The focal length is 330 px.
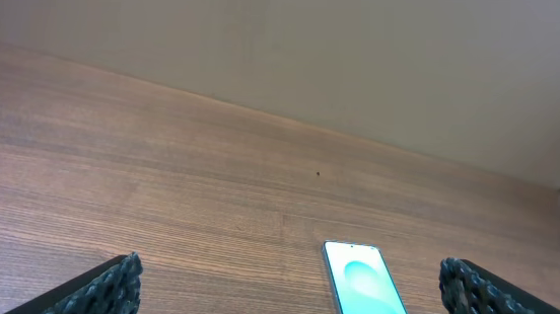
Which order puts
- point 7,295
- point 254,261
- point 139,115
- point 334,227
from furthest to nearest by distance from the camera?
point 139,115
point 334,227
point 254,261
point 7,295

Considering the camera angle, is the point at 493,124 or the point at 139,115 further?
the point at 493,124

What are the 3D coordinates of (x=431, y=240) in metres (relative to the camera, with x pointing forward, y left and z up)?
(0.429, -0.204, -0.112)

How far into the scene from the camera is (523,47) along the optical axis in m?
0.574

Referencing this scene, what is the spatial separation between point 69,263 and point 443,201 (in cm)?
51.5

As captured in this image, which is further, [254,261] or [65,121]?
[65,121]

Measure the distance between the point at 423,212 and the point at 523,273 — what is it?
0.149 metres

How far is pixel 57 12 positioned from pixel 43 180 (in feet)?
1.119

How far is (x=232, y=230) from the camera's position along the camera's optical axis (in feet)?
1.128

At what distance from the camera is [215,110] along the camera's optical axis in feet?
1.861

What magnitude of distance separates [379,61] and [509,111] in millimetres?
306

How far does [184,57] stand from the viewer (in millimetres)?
570

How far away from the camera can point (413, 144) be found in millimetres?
673

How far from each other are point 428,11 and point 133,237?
552mm

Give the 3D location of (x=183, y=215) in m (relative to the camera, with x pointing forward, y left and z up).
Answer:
(0.342, 0.099, -0.060)

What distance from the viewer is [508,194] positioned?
638mm

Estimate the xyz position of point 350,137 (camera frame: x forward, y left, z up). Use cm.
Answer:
(64.1, -13.9, 3.9)

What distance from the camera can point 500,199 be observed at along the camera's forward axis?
605mm

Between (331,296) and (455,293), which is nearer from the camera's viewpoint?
(455,293)

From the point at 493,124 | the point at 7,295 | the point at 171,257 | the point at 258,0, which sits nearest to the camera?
the point at 7,295

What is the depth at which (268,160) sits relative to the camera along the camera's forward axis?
1.572 feet

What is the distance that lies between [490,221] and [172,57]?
23.58 inches

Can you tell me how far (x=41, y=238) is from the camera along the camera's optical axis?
27.5 cm
